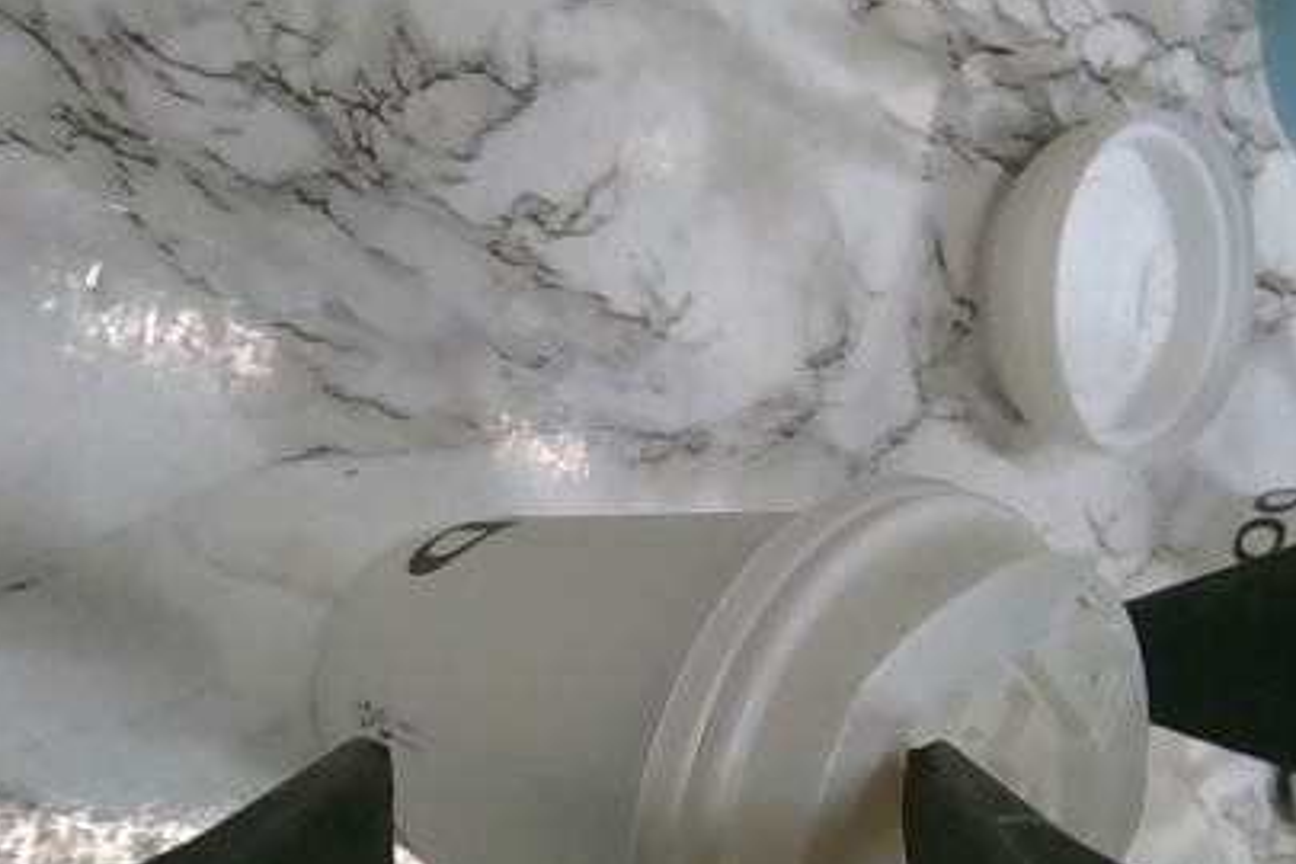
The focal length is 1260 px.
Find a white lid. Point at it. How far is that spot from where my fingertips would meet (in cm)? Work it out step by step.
Where the fingertips would meet: at (646, 772), depth ≈ 14.9 cm
White lid: at (1121, 238), depth ≈ 34.3 cm
Ahead = object depth − fingertip depth = 34.3 − 14.9 = 19.4 cm
Right of the fingertips ≈ 12.2 cm
Down from the fingertips ≈ -12.2 cm
Distance = √(ahead² + right² + down²) = √(19.4² + 12.2² + (-12.2)²) = 26.0 cm
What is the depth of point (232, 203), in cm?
20.4
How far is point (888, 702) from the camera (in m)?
0.137
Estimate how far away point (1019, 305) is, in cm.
32.3
